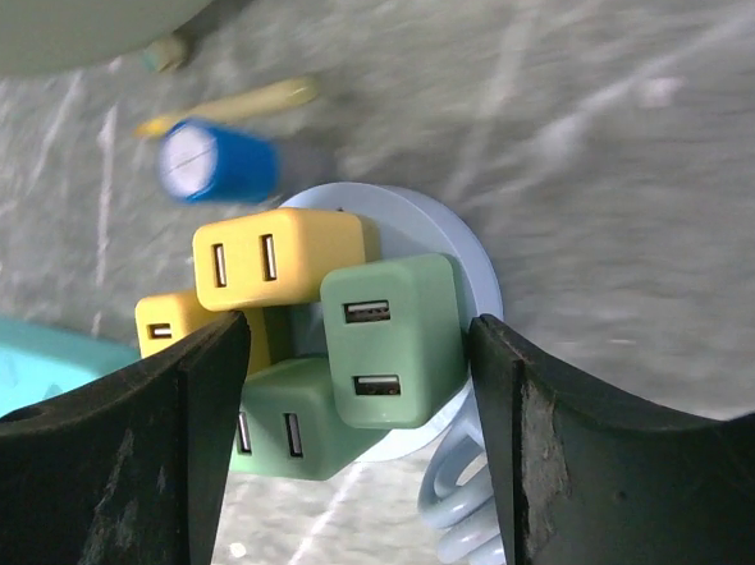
For alignment with the plug located at (390, 315), what lateral step should the arm take?
0.6cm to the right
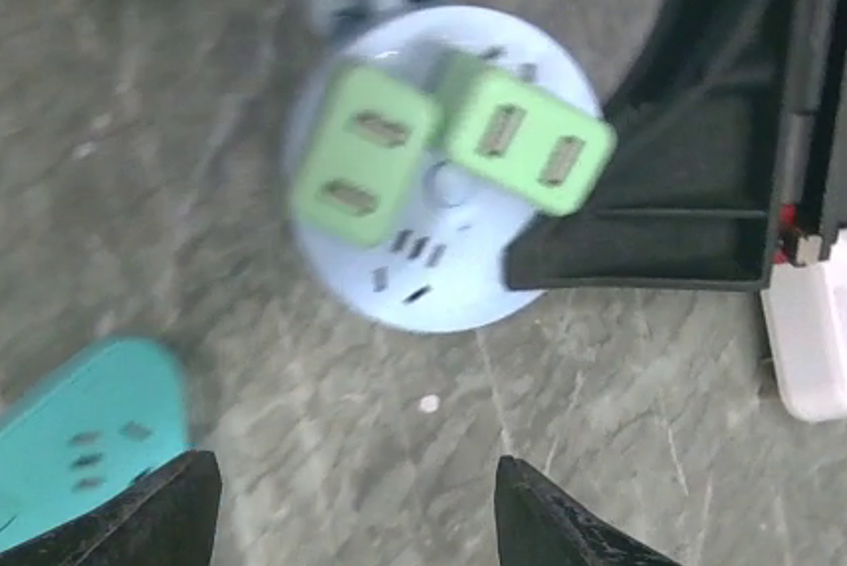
For alignment with the plug located at (373, 136), what lateral step should the arm take?
0.5cm to the left
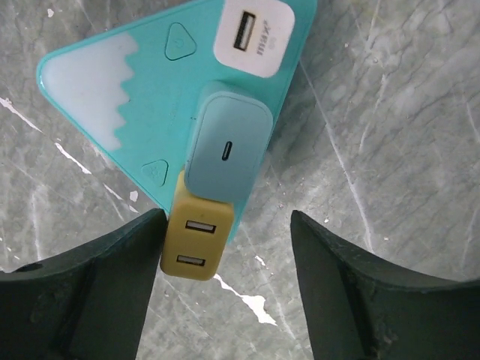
For alignment with the yellow plug located at (200, 223), what lateral step should the arm take?
1.7cm to the left
